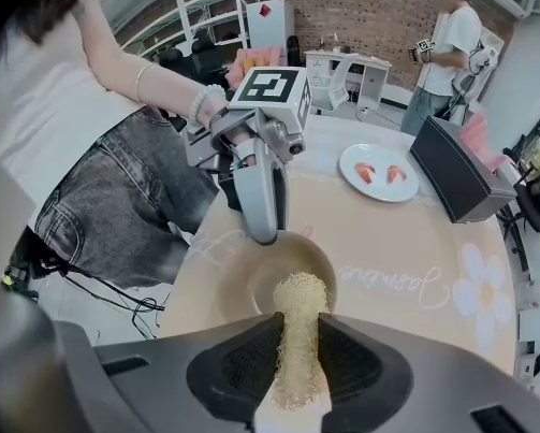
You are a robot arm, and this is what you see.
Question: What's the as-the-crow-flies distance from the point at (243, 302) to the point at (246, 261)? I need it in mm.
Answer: 53 millimetres.

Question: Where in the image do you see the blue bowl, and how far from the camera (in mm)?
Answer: No blue bowl visible.

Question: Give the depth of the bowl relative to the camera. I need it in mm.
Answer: 206 millimetres.

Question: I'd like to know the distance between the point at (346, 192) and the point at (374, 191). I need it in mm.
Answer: 48 millimetres.

